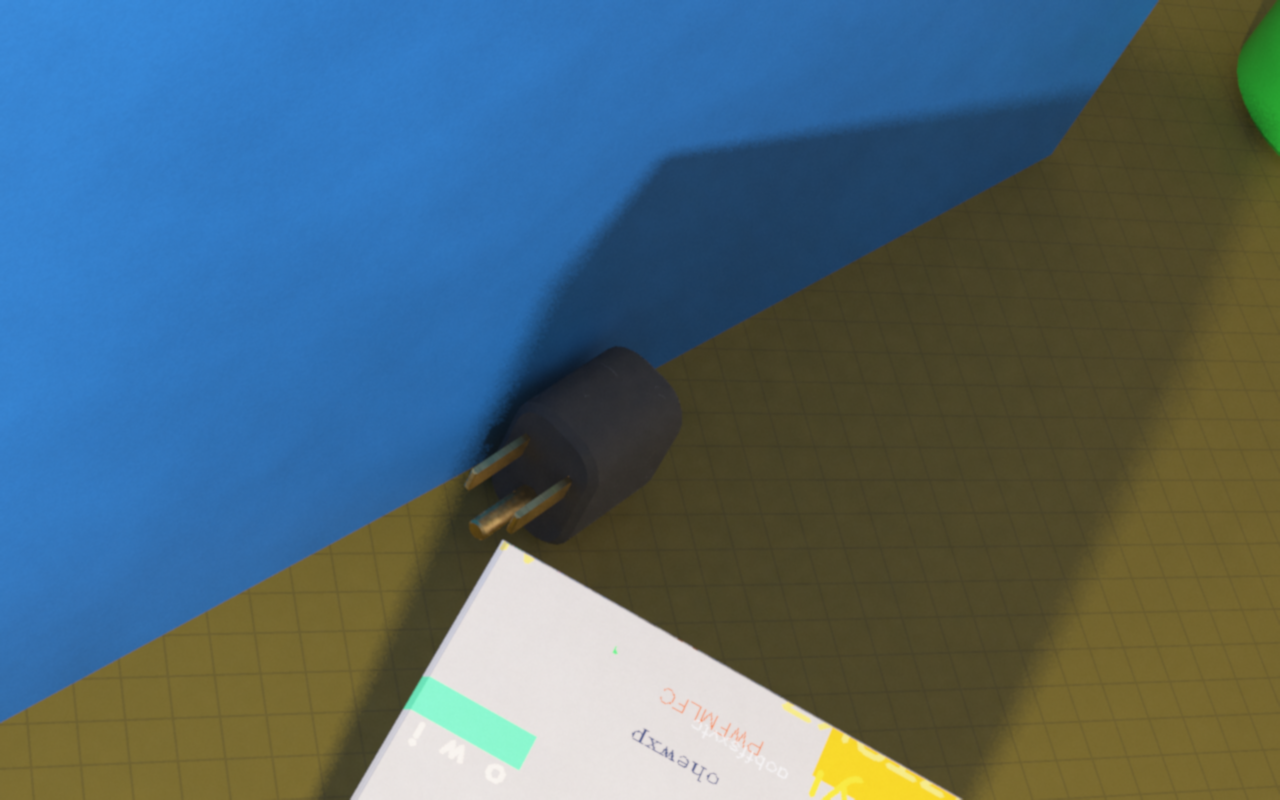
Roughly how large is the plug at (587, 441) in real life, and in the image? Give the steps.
True size ≈ 5.1 cm
Edge pixels: (469, 526), (668, 384)
Apparent size = √((668 - 469)² + (526 - 384)²) = 244 px
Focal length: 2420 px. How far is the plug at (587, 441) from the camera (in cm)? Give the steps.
Distance from the camera = focal length × true size / apparent size = 2420 × 5.1 / 244 = 50.6 cm
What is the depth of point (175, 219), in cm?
34.7
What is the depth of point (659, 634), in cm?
32.1
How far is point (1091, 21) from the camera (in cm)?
57.5
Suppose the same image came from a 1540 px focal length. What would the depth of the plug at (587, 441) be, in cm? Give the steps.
Distance from the camera = focal length × true size / apparent size = 1540 × 5.1 / 244 = 32.2 cm
